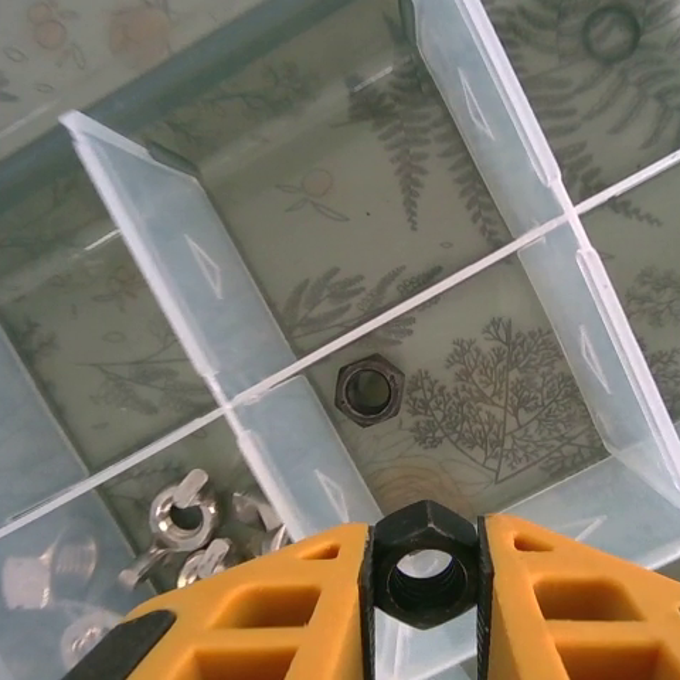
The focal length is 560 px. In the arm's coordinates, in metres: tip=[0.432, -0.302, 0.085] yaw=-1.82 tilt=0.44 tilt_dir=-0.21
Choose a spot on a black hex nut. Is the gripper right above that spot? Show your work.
Black hex nut: pixel (422, 581)
Going straight down, the gripper lands at: (425, 548)
Offset right in the image ≈ 0.000 m
Offset up in the image ≈ -0.006 m
Image right, in the arm's axes = (cos(yaw), sin(yaw)) = (cos(-1.82), sin(-1.82)) = (-0.247, -0.969)
Image up, in the arm's axes = (-sin(yaw), cos(yaw)) = (0.969, -0.247)
Move = offset right · image right + offset up · image up = 0.000 · (-0.247, -0.969) + (-0.006) · (0.969, -0.247) = (-0.006, 0.001) m
Goal = tip + move = (0.432, -0.302) + (-0.006, 0.001) = (0.426, -0.301) m
Length of the move = √((-0.006)² + 0.001²) = 0.006 m
Lined up (within 0.02 m)? 0.006 < 0.02, so yes
